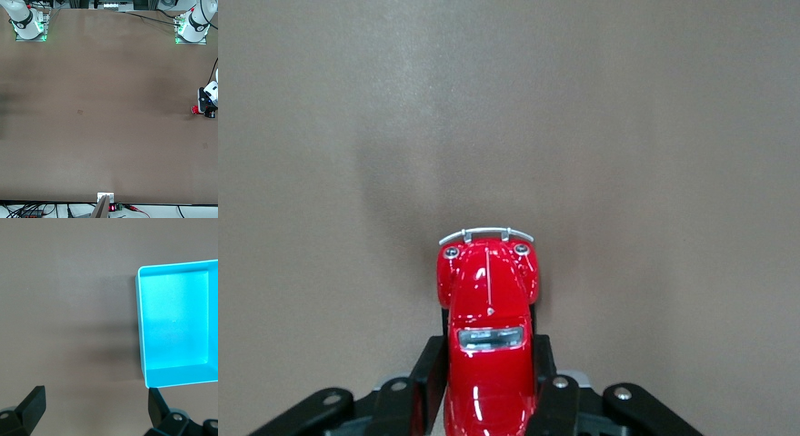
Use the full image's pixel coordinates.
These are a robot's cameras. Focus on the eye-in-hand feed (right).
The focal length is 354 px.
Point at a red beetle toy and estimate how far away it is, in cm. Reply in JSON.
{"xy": [488, 341], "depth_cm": 13.7}
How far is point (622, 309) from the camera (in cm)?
17.7
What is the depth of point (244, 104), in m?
0.154
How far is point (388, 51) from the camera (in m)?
0.157
